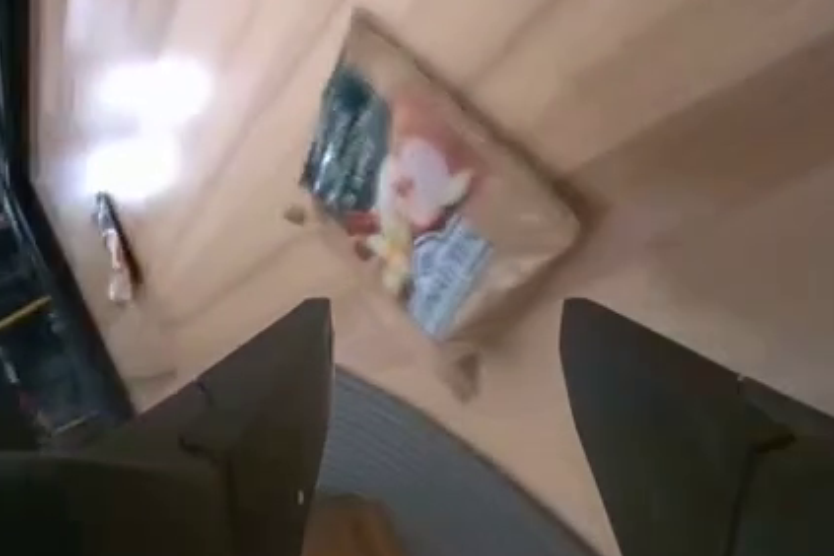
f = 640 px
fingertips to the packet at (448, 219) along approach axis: 3 cm
